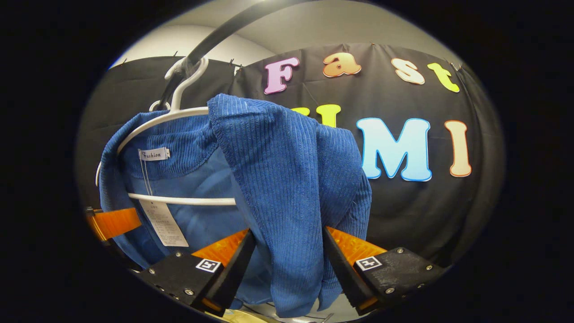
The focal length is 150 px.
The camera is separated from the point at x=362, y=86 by 55 cm.
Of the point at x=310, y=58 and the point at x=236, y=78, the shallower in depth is the point at x=310, y=58.
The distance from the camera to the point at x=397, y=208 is 48 cm.
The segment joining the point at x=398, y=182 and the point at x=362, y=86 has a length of 55 cm.
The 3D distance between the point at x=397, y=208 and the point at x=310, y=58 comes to 107 cm.
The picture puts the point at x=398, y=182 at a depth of 48 cm.
